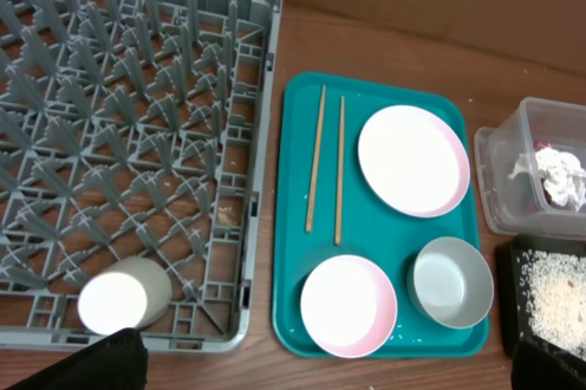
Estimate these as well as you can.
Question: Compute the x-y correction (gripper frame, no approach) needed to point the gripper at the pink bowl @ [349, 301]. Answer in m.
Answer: 0.023 to the right, then 0.237 down

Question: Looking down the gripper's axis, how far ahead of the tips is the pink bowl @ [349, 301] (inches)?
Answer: 12.2

